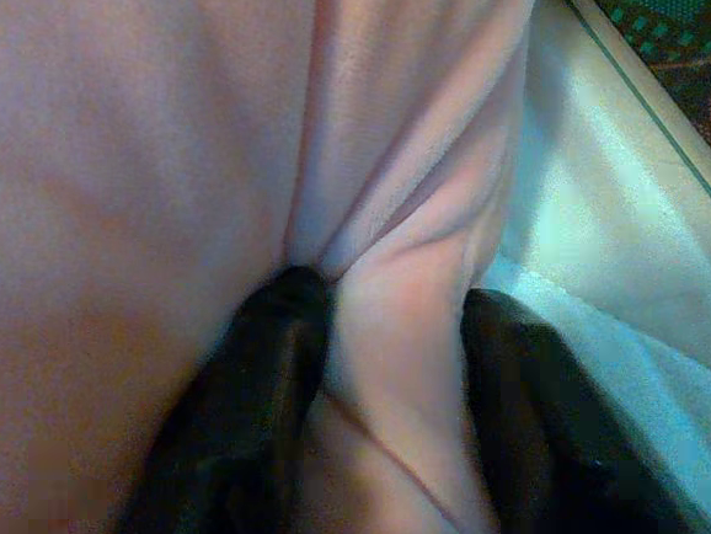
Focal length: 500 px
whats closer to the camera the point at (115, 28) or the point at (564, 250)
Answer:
The point at (115, 28).
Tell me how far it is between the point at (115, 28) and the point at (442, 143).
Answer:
5.4 centimeters.
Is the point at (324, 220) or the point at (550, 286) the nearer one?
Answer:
The point at (324, 220).
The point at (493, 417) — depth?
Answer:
7.7 centimeters.
